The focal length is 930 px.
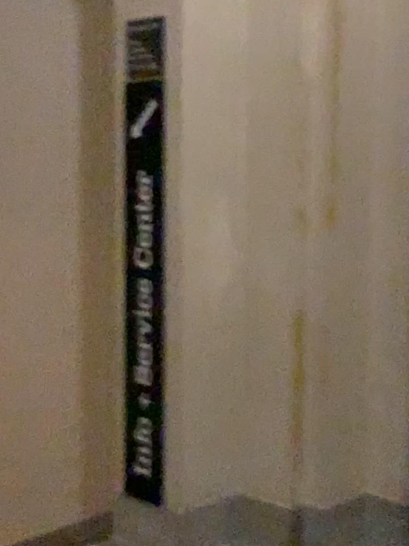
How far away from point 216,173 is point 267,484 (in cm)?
114

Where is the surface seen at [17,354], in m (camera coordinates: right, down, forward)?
(-0.90, 0.39, 4.56)

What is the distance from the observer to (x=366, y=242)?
326 centimetres

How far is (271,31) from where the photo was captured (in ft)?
10.5

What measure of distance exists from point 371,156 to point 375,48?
37 centimetres

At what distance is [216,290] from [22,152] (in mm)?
1572

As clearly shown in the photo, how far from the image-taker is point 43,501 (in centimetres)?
452

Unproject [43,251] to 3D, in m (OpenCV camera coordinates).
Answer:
(-0.75, -0.10, 4.37)

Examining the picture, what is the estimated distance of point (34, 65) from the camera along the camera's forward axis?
4.32 m

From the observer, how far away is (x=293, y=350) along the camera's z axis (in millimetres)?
3255

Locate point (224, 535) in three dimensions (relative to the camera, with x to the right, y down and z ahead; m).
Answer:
(0.07, 0.96, 3.42)

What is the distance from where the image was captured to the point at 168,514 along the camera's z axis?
11.0 feet

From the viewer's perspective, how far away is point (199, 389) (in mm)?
3328

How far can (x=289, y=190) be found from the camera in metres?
3.22

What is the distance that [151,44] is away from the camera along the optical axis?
3.18 m
